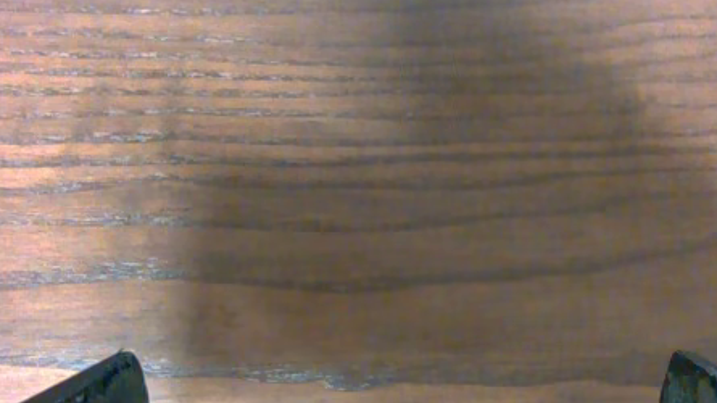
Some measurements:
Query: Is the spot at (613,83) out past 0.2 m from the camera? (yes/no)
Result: no
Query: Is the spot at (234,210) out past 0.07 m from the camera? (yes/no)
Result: yes
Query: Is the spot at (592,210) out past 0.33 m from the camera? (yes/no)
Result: no
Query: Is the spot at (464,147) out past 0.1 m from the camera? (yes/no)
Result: yes
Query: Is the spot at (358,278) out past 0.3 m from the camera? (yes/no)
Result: no
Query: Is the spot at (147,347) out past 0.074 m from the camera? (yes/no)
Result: yes
